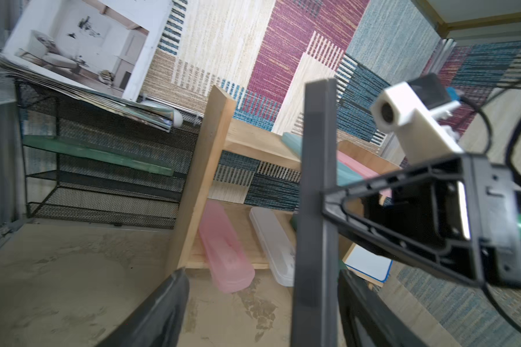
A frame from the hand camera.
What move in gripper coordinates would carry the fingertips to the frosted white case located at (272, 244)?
Right: 1.7 cm; down: 24.8 cm; forward: 25.4 cm.
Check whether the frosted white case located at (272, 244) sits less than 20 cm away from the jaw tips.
No.
